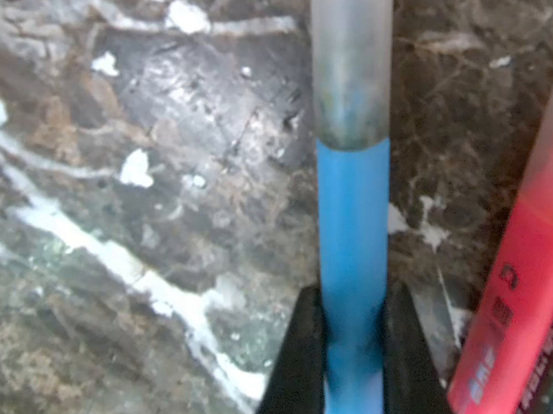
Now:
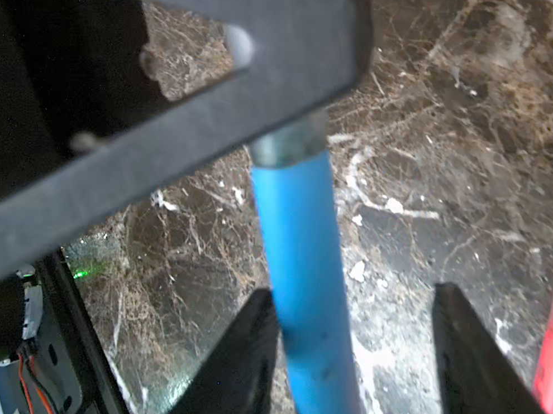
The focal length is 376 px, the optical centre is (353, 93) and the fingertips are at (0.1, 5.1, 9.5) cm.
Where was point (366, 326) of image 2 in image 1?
[177, 258]
